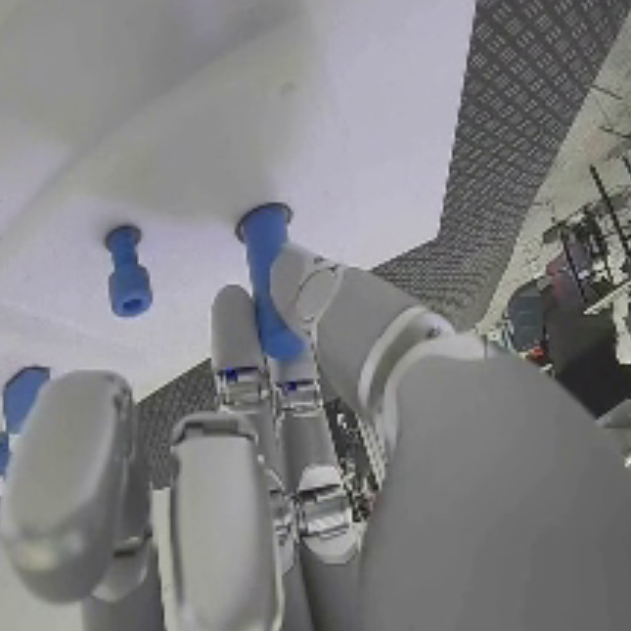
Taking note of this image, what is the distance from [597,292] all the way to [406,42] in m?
2.44

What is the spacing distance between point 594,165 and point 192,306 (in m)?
2.15

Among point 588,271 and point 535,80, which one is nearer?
point 535,80

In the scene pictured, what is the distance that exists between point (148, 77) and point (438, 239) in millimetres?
212

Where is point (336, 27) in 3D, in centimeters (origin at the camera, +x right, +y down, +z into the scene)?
(0.3, -6.3, 10.0)

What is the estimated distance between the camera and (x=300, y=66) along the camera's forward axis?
106mm

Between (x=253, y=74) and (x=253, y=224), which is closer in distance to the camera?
(x=253, y=74)

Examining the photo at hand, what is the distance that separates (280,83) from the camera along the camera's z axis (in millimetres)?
107

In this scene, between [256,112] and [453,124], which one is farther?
[453,124]

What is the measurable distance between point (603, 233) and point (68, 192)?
2.58m

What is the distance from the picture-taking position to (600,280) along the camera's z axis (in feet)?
6.35

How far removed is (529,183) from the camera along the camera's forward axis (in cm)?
22.8

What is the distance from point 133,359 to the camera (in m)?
0.20

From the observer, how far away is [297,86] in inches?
4.39

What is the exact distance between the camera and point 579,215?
2.03 meters

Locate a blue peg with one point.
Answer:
(262, 256)

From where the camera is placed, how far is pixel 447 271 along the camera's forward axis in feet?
1.05

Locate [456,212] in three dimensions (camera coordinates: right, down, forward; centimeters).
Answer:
(8.5, -5.3, 23.4)
